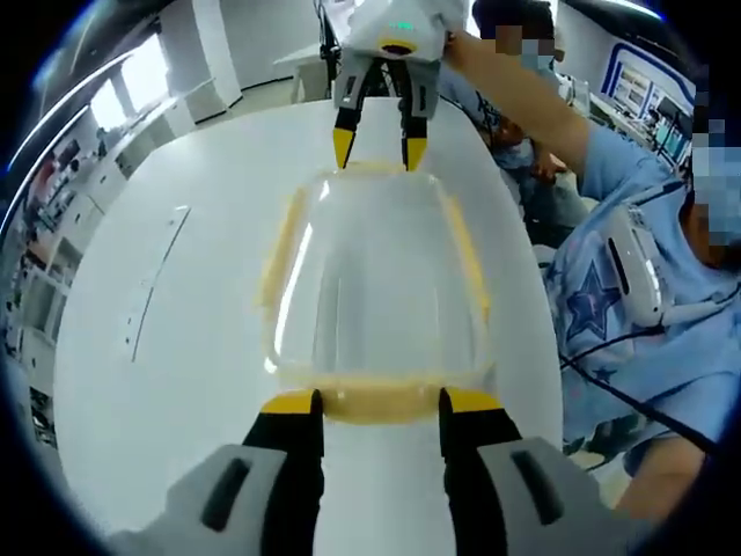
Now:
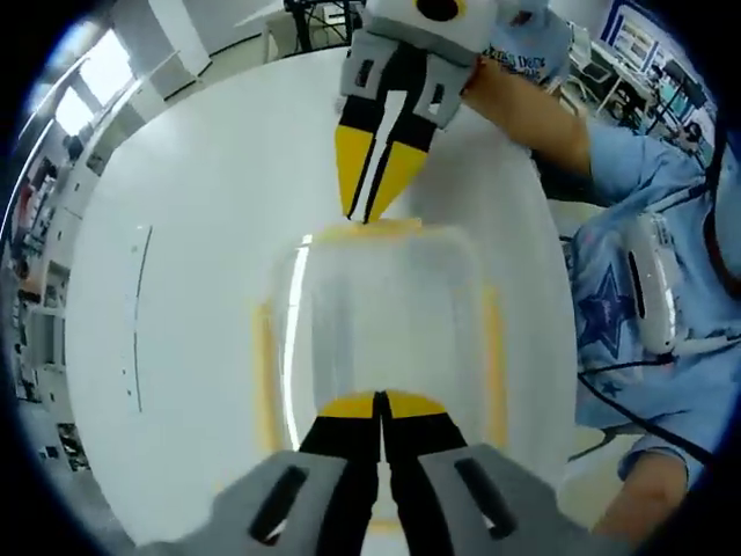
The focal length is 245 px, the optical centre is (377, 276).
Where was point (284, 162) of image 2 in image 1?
[315, 174]
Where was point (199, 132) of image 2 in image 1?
[243, 146]
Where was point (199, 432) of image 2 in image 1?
[191, 374]
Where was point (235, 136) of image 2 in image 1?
[275, 153]
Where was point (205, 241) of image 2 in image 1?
[242, 220]
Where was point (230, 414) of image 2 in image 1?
[230, 353]
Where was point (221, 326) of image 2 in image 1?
[244, 278]
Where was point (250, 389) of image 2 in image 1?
[256, 330]
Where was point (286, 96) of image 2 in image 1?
[319, 130]
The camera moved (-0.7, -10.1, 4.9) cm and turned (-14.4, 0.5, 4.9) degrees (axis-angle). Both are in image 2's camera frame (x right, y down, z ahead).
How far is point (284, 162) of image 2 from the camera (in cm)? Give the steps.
Match in image 1: (315, 174)
Lens distortion: too large to triangulate
Depth: about 26.1 cm
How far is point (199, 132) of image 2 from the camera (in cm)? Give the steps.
Match in image 1: (243, 146)
Lens distortion: too large to triangulate
Depth: about 30.9 cm
